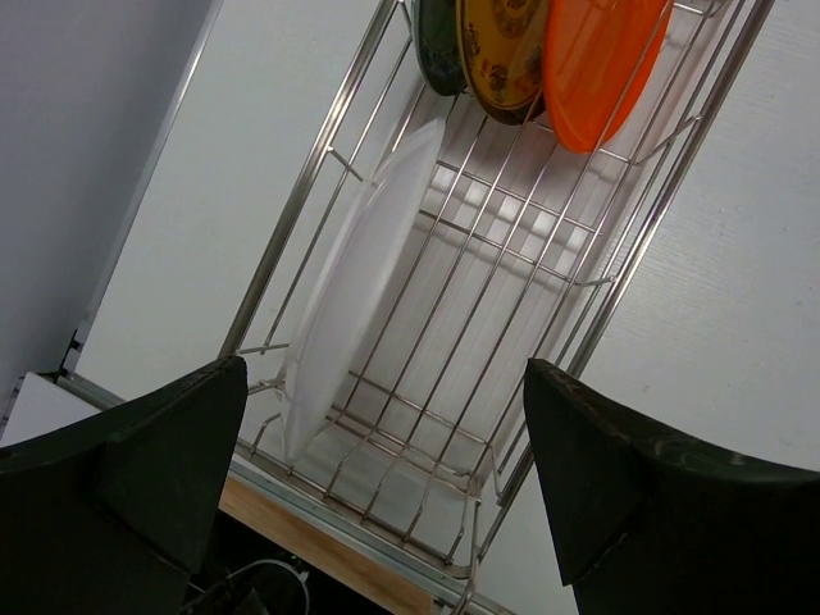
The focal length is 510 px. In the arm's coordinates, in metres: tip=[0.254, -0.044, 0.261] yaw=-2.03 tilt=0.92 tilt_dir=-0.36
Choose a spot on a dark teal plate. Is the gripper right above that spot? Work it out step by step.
Dark teal plate: pixel (438, 44)
Spot straight below the gripper: (437, 342)
Gap right in the picture ≈ 0.009 m
Gap up in the picture ≈ 0.175 m
Picture right, in the arm's axes = (cos(yaw), sin(yaw)) = (cos(-2.03), sin(-2.03)) = (-0.443, -0.896)
Picture up, in the arm's axes = (-sin(yaw), cos(yaw)) = (0.896, -0.443)
Move = gap right * picture right + gap up * picture up = 0.009 * (-0.443, -0.896) + 0.175 * (0.896, -0.443) = (0.153, -0.086) m
New position = tip + move = (0.254, -0.044) + (0.153, -0.086) = (0.407, -0.130) m
Length of the move = sqrt(0.153^2 + (-0.086)^2) = 0.176 m
Lined up (within 0.02 m)? 0.176 >= 0.02, so no
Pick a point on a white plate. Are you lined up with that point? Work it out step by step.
White plate: pixel (367, 277)
Spot straight below the gripper: (437, 342)
Gap right in the picture ≈ -0.012 m
Gap up in the picture ≈ 0.031 m
Picture right, in the arm's axes = (cos(yaw), sin(yaw)) = (cos(-2.03), sin(-2.03)) = (-0.443, -0.896)
Picture up, in the arm's axes = (-sin(yaw), cos(yaw)) = (0.896, -0.443)
Move = gap right * picture right + gap up * picture up = -0.012 * (-0.443, -0.896) + 0.031 * (0.896, -0.443) = (0.033, -0.003) m
New position = tip + move = (0.254, -0.044) + (0.033, -0.003) = (0.287, -0.047) m
Length of the move = sqrt(0.033^2 + (-0.003)^2) = 0.033 m
Lined up (within 0.02 m)? 0.033 >= 0.02, so no
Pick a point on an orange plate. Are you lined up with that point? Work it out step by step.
Orange plate: pixel (604, 64)
Spot straight below the gripper: (437, 342)
Gap right in the picture ≈ 0.117 m
Gap up in the picture ≈ 0.190 m
Picture right, in the arm's axes = (cos(yaw), sin(yaw)) = (cos(-2.03), sin(-2.03)) = (-0.443, -0.896)
Picture up, in the arm's axes = (-sin(yaw), cos(yaw)) = (0.896, -0.443)
Move = gap right * picture right + gap up * picture up = 0.117 * (-0.443, -0.896) + 0.190 * (0.896, -0.443) = (0.118, -0.189) m
New position = tip + move = (0.254, -0.044) + (0.118, -0.189) = (0.372, -0.233) m
Length of the move = sqrt(0.118^2 + (-0.189)^2) = 0.223 m
Lined up (within 0.02 m)? 0.223 >= 0.02, so no
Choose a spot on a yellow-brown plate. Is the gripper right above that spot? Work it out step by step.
Yellow-brown plate: pixel (506, 51)
Spot straight below the gripper: (437, 342)
Gap right in the picture ≈ 0.050 m
Gap up in the picture ≈ 0.184 m
Picture right, in the arm's axes = (cos(yaw), sin(yaw)) = (cos(-2.03), sin(-2.03)) = (-0.443, -0.896)
Picture up, in the arm's axes = (-sin(yaw), cos(yaw)) = (0.896, -0.443)
Move = gap right * picture right + gap up * picture up = 0.050 * (-0.443, -0.896) + 0.184 * (0.896, -0.443) = (0.143, -0.126) m
New position = tip + move = (0.254, -0.044) + (0.143, -0.126) = (0.397, -0.170) m
Length of the move = sqrt(0.143^2 + (-0.126)^2) = 0.191 m
Lined up (within 0.02 m)? 0.191 >= 0.02, so no
